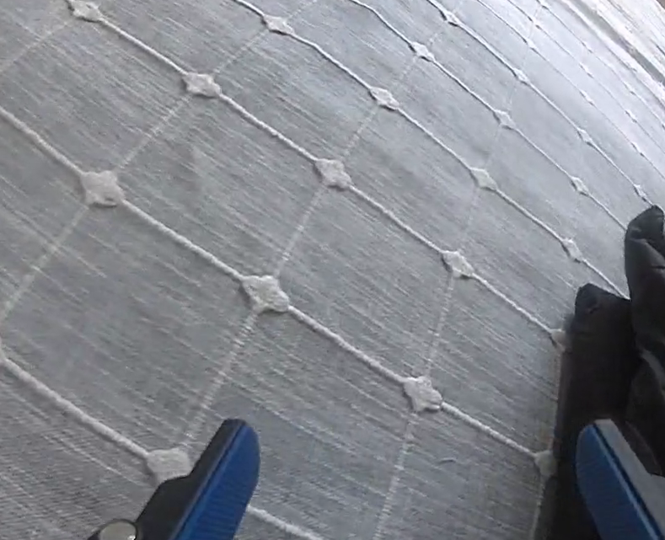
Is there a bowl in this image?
no
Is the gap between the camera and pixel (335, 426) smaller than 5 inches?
no
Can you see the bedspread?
yes
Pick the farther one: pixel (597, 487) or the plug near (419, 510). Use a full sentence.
No plug in view, so I can't say.
